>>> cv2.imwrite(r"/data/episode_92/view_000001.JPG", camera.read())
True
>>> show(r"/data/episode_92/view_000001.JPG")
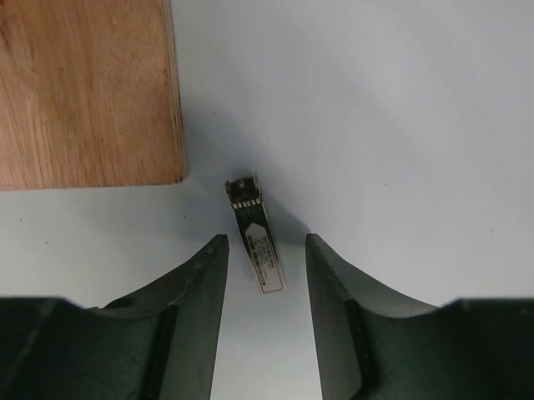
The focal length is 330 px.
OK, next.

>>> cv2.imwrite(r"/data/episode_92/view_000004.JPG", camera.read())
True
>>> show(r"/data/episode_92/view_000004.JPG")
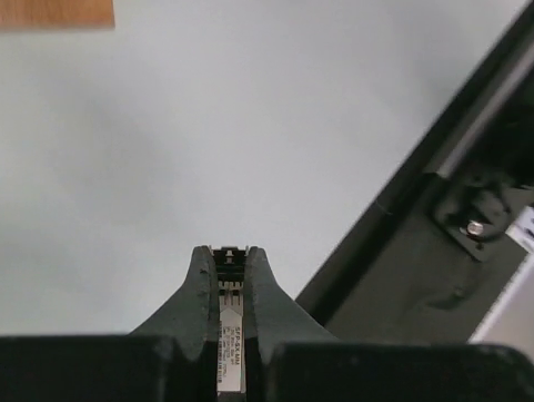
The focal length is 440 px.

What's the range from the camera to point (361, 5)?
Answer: about 33 cm
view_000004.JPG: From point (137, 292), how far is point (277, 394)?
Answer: about 29 cm
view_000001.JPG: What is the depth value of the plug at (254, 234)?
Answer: about 15 cm
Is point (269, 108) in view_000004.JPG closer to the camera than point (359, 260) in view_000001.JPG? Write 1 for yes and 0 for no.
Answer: 0
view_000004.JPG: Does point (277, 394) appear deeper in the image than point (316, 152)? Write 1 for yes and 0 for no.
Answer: 0
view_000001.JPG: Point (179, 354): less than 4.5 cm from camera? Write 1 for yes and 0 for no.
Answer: 0
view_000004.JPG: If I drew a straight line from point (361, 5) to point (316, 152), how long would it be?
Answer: about 12 cm
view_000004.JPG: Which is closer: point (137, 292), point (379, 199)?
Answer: point (137, 292)
